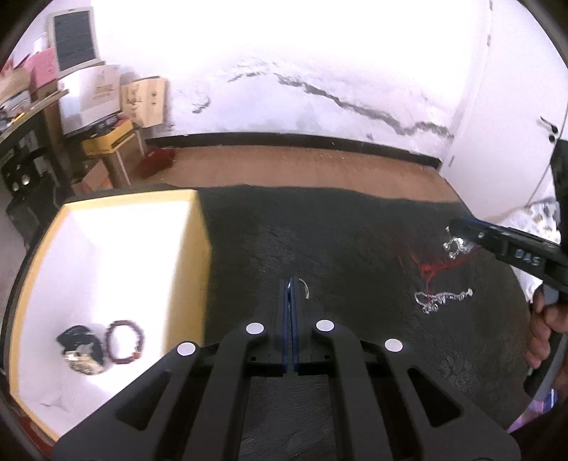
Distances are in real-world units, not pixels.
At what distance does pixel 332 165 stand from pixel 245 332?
4.676 ft

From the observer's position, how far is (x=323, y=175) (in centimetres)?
129.1

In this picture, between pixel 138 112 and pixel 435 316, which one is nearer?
pixel 435 316

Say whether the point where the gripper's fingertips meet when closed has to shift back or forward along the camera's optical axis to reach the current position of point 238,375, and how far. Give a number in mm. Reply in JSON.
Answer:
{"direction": "back", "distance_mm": 77}

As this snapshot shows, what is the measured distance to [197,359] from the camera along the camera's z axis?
0.062m

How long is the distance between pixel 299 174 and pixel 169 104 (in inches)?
41.45

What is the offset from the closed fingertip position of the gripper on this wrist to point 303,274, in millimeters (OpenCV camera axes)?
(26, 27, 165)

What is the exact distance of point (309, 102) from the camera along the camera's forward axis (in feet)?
4.174

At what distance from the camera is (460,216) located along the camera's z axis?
428 mm

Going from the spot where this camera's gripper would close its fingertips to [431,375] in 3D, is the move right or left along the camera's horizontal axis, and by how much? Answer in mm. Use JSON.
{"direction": "right", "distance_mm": 48}

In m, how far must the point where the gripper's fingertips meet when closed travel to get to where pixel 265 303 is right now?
0.146

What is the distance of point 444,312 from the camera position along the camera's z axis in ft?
0.838

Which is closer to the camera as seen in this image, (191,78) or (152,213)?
(152,213)

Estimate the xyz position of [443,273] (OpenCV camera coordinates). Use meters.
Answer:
(0.282, 0.078, 0.307)

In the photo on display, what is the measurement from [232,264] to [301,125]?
4.449 ft

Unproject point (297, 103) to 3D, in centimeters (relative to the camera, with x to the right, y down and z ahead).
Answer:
(8.5, -84.1, 127.6)

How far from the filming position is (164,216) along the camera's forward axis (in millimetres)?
253

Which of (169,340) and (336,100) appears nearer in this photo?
(169,340)

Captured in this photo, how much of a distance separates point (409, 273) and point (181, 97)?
158.3cm

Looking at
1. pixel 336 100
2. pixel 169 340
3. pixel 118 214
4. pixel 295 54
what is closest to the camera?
pixel 169 340

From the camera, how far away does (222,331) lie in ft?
0.756

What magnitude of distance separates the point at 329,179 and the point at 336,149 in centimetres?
41.6

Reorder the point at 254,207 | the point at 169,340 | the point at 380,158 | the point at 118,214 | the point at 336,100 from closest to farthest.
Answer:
1. the point at 169,340
2. the point at 118,214
3. the point at 254,207
4. the point at 336,100
5. the point at 380,158

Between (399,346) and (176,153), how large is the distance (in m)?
1.677

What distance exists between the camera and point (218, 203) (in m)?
0.381

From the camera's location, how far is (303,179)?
1.246 metres

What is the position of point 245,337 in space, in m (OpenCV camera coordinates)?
(-0.014, 0.040, 0.073)
